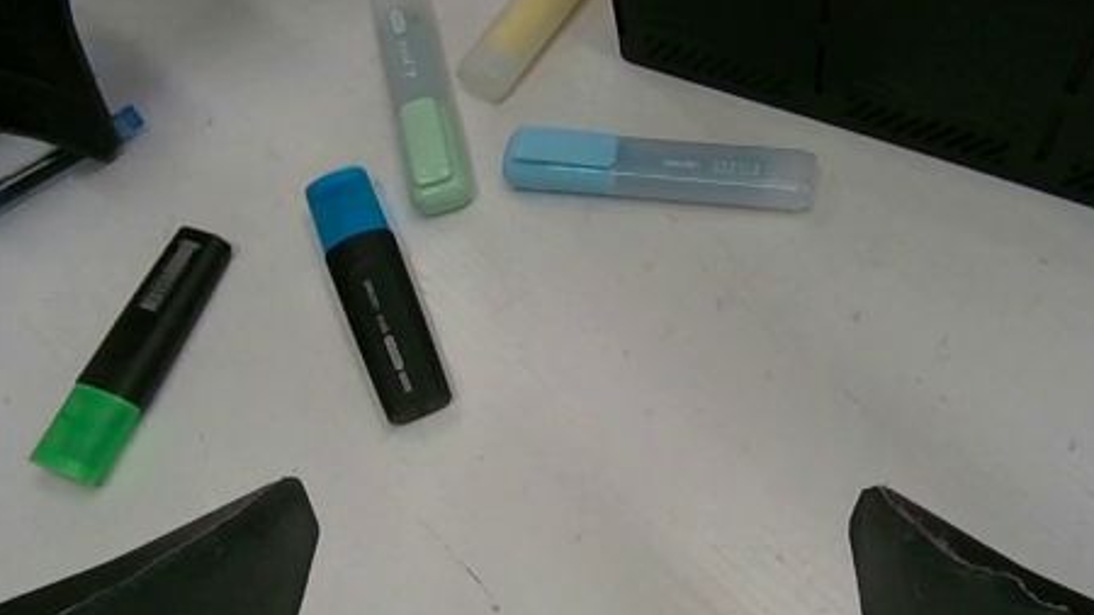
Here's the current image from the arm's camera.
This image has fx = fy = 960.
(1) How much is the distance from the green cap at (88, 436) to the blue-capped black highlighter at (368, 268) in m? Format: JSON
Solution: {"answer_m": 0.115}
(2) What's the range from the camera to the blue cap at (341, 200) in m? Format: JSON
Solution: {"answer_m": 0.360}
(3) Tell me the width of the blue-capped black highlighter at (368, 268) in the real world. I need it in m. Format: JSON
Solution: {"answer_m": 0.026}
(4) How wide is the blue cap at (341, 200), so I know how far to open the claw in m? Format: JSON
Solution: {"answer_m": 0.026}
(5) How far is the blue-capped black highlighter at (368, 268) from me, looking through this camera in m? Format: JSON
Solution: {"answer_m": 0.347}
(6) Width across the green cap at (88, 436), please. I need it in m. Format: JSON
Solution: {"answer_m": 0.025}
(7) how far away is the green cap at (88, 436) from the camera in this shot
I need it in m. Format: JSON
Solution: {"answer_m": 0.336}
